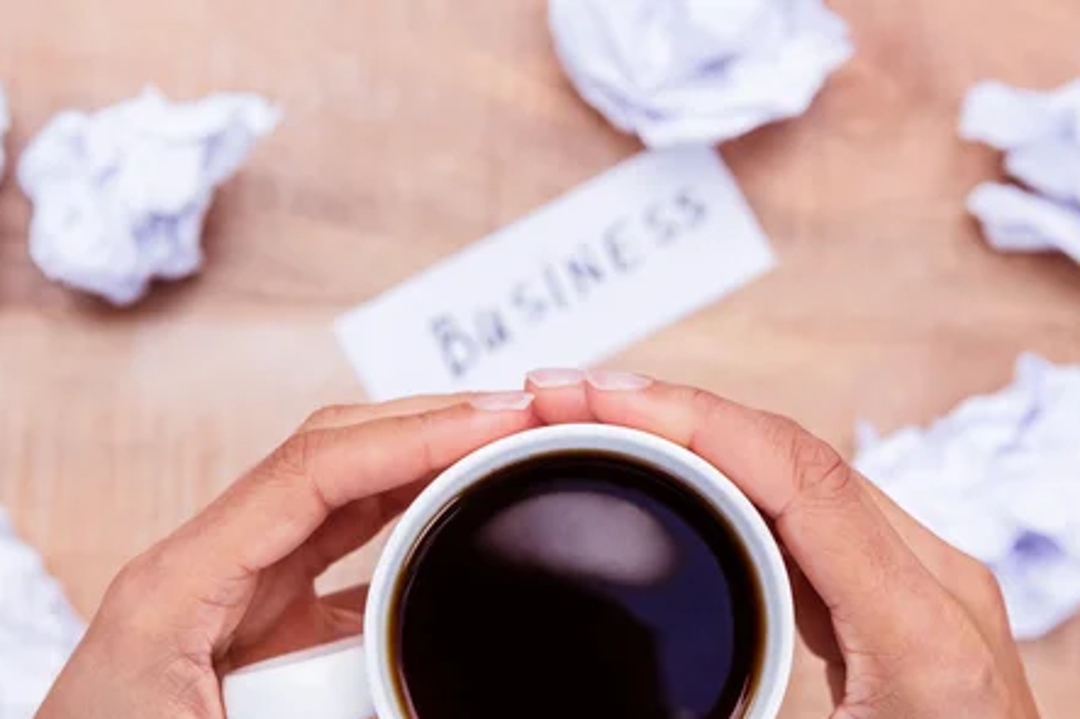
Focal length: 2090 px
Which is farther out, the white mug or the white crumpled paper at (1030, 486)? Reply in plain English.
I think the white crumpled paper.
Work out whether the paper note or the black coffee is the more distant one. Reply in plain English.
The paper note is farther.
